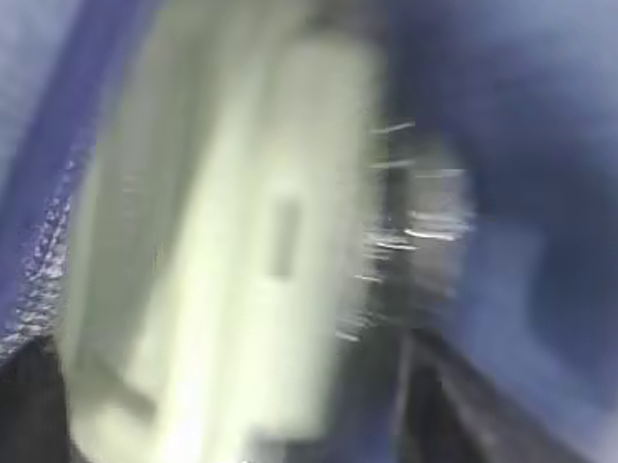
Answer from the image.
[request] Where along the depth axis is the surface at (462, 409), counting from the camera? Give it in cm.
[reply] 9.6
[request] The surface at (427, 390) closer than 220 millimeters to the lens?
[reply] yes
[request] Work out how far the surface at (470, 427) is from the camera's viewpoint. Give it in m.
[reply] 0.092
